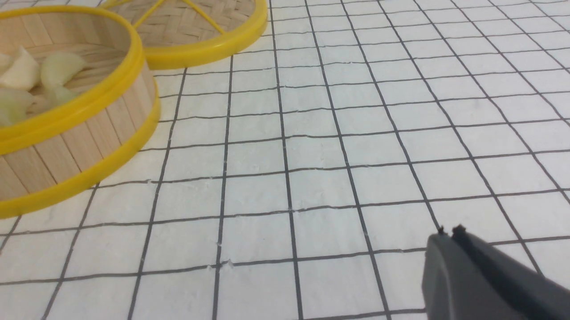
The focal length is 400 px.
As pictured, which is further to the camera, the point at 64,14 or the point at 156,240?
the point at 64,14

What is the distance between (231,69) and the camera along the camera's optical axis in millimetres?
428

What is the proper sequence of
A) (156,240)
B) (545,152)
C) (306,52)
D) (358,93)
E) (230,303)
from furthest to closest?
1. (306,52)
2. (358,93)
3. (545,152)
4. (156,240)
5. (230,303)

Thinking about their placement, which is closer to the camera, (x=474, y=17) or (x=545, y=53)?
(x=545, y=53)

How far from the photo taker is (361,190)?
292 millimetres

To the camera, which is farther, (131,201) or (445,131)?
(445,131)

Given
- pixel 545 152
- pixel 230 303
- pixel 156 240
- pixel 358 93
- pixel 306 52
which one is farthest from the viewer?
pixel 306 52

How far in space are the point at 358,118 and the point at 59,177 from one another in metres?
0.24

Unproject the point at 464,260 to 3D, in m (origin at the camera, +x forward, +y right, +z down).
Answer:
(0.094, 0.039, 0.021)

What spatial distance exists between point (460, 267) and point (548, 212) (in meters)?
0.22

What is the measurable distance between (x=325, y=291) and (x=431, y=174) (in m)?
0.12

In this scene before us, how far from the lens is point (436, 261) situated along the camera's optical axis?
0.313ft

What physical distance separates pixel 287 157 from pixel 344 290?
12.3 cm

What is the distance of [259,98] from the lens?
15.18 inches

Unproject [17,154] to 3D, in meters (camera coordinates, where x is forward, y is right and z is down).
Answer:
(0.263, -0.179, -0.008)

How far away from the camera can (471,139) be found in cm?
32.7

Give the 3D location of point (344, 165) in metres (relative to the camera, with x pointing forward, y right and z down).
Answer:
(0.312, 0.039, -0.001)

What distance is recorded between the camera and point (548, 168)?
0.977 feet

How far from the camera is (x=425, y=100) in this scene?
14.58 inches

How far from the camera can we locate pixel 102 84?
0.952ft

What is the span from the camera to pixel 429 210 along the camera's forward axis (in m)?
0.28

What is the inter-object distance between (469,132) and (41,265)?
327 mm

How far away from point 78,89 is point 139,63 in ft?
0.24
